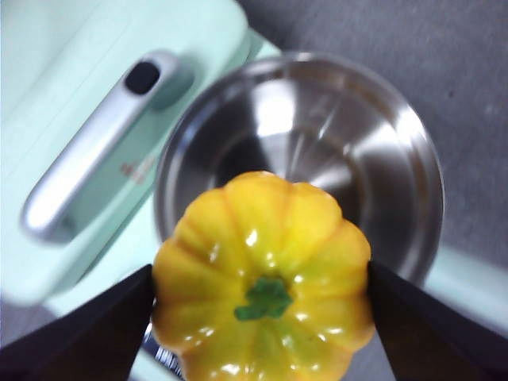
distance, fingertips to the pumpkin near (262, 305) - 0.028 metres
